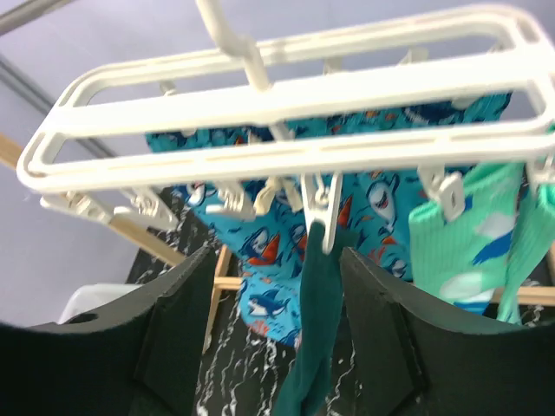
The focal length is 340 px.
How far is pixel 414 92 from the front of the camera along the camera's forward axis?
0.192m

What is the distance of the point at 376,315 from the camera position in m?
0.095

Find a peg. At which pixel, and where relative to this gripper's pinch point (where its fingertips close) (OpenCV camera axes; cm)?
(325,217), offset (3.1, -1.5, 7.6)

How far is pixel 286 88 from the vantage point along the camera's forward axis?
8.51 inches

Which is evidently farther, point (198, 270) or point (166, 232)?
point (166, 232)

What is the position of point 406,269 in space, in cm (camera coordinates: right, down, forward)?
(20.7, 9.5, 55.9)

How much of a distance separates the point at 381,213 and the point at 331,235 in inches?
7.85

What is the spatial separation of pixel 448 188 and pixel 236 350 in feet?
1.796

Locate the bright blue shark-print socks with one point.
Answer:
(261, 303)

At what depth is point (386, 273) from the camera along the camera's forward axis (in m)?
0.108

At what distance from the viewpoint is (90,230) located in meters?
0.820

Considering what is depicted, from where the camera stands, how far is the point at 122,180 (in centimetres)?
22.1

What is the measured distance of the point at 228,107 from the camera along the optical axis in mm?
222

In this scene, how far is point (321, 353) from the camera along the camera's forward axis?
220 mm

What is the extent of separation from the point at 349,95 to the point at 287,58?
8.0 cm

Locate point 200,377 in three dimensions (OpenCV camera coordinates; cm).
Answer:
(-15.2, 31.4, 63.8)

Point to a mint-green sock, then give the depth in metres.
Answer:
[460,243], 0.264 metres

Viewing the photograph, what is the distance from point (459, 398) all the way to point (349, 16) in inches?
20.65

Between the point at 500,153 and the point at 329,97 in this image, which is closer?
the point at 500,153

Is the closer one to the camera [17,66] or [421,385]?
[421,385]
